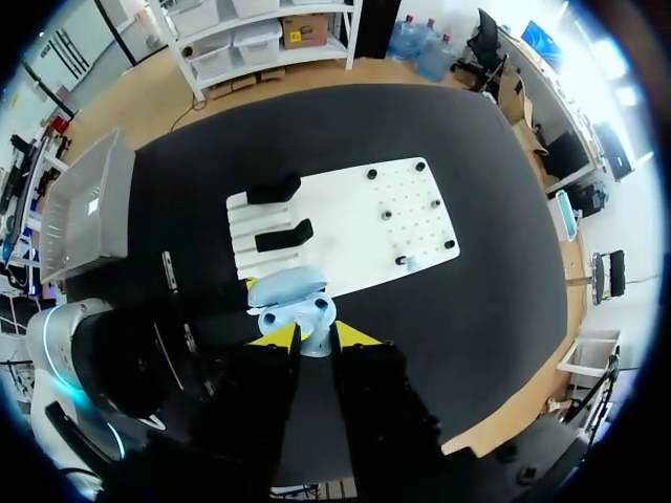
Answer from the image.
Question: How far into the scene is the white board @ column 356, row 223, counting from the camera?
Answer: 27.5 cm

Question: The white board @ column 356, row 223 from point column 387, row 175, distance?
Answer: 8.5 cm

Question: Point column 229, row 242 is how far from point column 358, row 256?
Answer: 16.6 cm

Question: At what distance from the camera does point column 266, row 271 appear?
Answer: 26.0 cm

